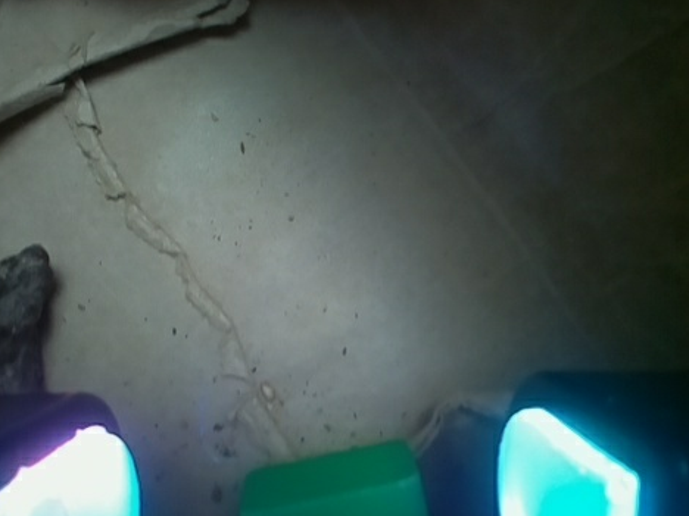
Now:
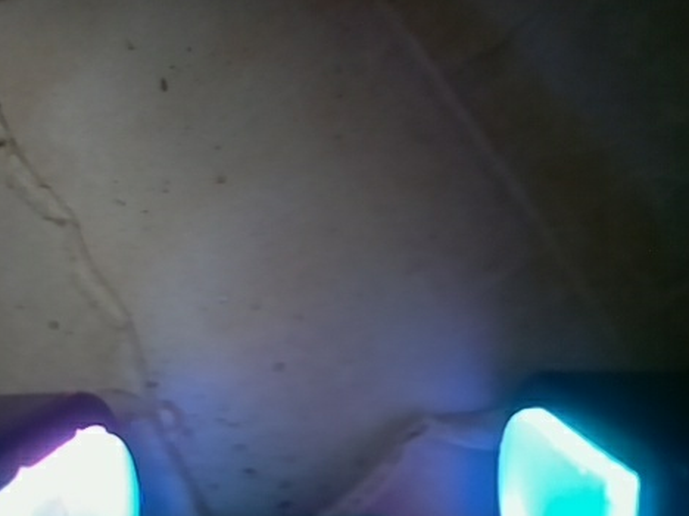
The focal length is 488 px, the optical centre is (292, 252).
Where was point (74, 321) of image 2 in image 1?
[189, 328]
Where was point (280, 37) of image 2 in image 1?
[327, 110]
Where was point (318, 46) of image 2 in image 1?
[355, 116]
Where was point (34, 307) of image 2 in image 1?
[157, 319]
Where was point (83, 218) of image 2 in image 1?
[189, 250]
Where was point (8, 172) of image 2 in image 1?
[128, 217]
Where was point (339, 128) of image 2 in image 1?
[374, 176]
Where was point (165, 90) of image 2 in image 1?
[244, 152]
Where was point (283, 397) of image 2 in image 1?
[348, 375]
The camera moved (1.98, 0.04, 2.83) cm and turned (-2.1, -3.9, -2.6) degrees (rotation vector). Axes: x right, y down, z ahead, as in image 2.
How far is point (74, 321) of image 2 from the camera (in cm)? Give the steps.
Match in image 1: (189, 328)
Lens distortion: small
With the camera's turn undone = (189, 328) rotated by (2.1, 3.9, 2.6) degrees = (221, 305)
Shift in x = 221 - 74 = 147 px
Pixels from centre = 221 - 292 = -71 px
Depth = (focal length * move right - pixels from centre * move ahead) / shift = (488 * 1.98 - (-71) * 2.83) / 147 = (966.24 - (-200.93)) / 147 = 1167.17 / 147 = 7.9 cm
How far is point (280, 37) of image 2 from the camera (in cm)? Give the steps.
Match in image 1: (327, 110)
Lens distortion: small
With the camera's turn undone = (327, 110) rotated by (2.1, 3.9, 2.6) degrees = (368, 92)
Shift in x = 368 - 280 = 88 px
Pixels from centre = 368 - 292 = 76 px
Depth = (focal length * move right - pixels from centre * move ahead) / shift = (488 * 1.98 - 76 * 2.83) / 88 = (966.24 - 215.08) / 88 = 751.16 / 88 = 8.5 cm
